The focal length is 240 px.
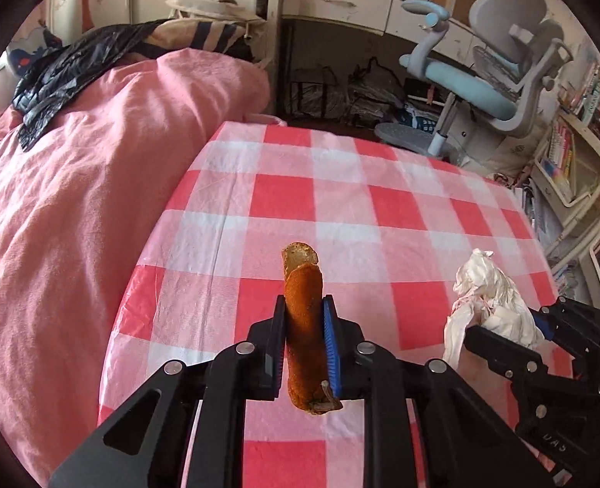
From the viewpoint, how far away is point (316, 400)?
0.316ft

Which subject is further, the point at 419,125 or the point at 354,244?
the point at 419,125

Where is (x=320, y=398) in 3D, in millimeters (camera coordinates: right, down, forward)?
(10, 74, 97)

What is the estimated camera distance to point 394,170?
10.27 inches

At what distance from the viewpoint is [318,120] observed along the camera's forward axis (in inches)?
46.97

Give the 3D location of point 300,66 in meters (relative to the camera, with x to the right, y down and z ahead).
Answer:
(0.004, -1.107, 1.179)

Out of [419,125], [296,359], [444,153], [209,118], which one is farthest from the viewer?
[419,125]

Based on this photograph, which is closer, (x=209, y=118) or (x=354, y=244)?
(x=354, y=244)

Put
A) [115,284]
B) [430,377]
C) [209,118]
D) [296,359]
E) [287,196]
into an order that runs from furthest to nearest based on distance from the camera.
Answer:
[209,118], [287,196], [115,284], [296,359], [430,377]

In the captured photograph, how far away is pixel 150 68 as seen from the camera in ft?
0.903

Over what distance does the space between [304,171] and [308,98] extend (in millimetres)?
1096

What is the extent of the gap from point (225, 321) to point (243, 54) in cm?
69.2

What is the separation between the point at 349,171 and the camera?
0.247 m

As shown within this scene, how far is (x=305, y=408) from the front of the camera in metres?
0.095

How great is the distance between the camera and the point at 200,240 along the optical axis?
17.5 centimetres

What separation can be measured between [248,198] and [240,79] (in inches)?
11.30

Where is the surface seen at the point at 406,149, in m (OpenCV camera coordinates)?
(0.427, -0.377, 0.830)

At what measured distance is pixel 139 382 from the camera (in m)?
0.107

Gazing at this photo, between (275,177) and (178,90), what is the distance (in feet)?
0.750

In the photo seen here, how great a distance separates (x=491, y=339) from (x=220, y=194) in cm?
23.4

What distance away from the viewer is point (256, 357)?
0.078 metres

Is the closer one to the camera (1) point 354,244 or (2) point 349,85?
(1) point 354,244

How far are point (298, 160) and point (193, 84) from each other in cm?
21.8
